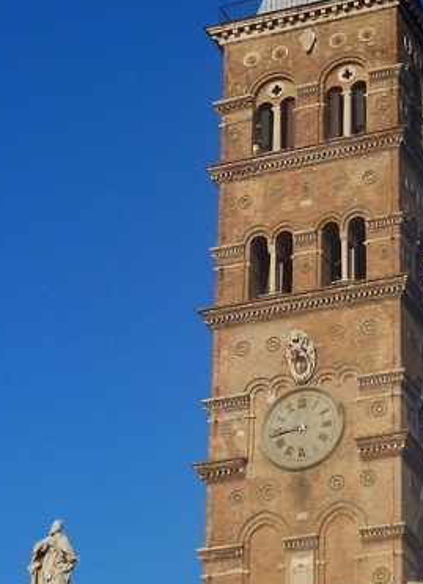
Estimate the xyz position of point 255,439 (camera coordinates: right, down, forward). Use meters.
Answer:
(1.55, 5.19, 73.09)

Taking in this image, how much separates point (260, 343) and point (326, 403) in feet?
12.1

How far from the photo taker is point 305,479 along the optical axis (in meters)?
71.5

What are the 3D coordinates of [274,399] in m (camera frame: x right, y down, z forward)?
(2.22, 3.77, 73.34)

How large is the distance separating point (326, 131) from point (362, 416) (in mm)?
12074

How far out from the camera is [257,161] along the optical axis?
7794cm

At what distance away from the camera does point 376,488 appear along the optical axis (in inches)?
2761

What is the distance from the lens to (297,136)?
78068 millimetres

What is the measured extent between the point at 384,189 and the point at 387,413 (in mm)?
8749

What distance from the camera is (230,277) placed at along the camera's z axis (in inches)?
3014

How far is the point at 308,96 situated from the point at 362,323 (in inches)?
399

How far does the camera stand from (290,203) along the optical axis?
76.8m

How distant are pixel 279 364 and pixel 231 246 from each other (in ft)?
18.1

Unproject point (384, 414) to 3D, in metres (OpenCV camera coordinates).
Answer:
(5.91, 4.19, 71.18)

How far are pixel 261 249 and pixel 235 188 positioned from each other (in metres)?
2.68

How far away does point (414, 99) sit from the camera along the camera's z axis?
260 ft

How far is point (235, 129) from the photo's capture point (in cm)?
7955

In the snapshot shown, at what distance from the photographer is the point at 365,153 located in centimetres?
7603
